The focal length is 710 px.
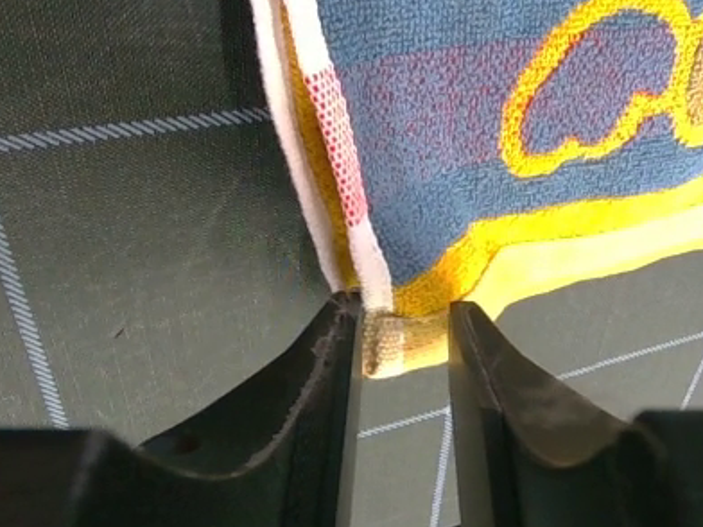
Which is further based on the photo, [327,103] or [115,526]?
[327,103]

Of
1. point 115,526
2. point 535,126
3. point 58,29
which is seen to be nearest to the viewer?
point 115,526

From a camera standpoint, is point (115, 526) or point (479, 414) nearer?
point (115, 526)

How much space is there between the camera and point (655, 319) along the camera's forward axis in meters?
0.227

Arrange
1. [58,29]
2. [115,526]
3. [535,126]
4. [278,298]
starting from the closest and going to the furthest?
[115,526] → [58,29] → [535,126] → [278,298]

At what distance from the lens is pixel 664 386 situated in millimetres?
256

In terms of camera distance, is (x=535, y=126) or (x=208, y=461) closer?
(x=208, y=461)

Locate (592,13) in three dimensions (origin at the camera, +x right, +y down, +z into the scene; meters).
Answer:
(0.048, -0.050, 0.134)

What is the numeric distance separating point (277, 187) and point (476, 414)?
7.7 centimetres

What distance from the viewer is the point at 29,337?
0.498 feet

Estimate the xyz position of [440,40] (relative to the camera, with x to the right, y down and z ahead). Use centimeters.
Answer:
(1.6, -4.1, 12.7)

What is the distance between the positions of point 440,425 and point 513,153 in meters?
0.104

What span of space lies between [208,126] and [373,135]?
0.031 meters

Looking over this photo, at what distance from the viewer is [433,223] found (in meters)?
0.152

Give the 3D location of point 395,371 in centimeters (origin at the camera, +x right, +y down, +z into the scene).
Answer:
(1.1, 2.5, 16.8)

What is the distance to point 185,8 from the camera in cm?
12.0

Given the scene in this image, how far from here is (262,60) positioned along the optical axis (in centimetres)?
12.2

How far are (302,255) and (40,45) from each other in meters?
0.068

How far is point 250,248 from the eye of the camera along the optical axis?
15.6cm

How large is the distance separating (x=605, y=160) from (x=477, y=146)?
3.6 cm

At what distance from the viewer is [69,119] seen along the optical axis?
12.6 cm

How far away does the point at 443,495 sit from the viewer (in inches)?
9.81

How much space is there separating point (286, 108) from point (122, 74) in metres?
0.028
